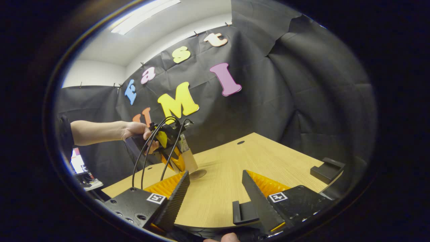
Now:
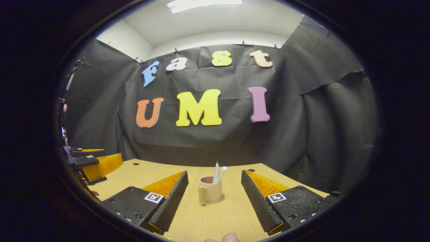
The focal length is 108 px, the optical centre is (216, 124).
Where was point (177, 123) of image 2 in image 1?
[166, 123]
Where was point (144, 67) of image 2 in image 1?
[125, 88]
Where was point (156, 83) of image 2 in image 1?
[139, 97]
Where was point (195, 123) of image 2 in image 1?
[179, 116]
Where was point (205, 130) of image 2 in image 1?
[188, 119]
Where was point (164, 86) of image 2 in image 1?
[145, 97]
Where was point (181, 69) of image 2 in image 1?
[152, 78]
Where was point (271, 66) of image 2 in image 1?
[227, 42]
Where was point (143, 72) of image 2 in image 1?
[125, 93]
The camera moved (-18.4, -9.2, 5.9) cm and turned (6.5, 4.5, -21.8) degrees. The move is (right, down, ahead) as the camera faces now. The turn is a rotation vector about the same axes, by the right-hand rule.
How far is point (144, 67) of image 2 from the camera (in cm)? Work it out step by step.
Same point in image 1: (125, 88)
Lens distortion: too large to triangulate
Depth ≈ 99.2 cm
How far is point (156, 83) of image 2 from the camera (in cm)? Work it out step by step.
Same point in image 1: (139, 97)
Lens distortion: too large to triangulate
Depth ≈ 89.4 cm
